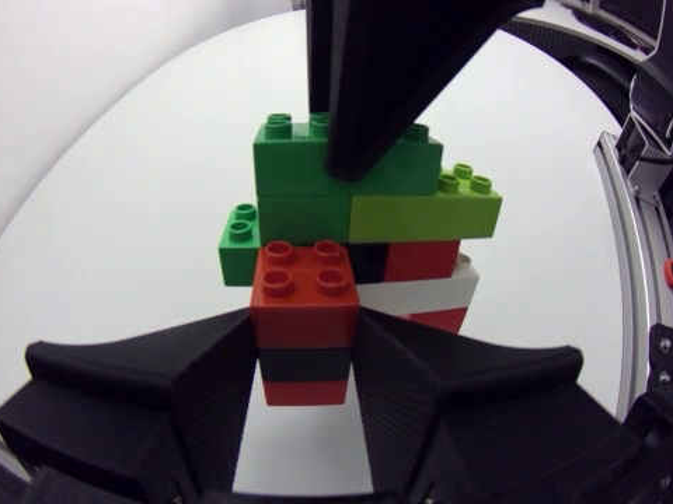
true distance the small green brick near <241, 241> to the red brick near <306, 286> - 1.4 inches.
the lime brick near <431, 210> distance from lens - 4.5 inches.
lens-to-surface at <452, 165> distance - 12.7 inches.
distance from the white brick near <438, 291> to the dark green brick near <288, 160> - 3.3 inches.
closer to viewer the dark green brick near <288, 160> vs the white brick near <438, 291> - The dark green brick.
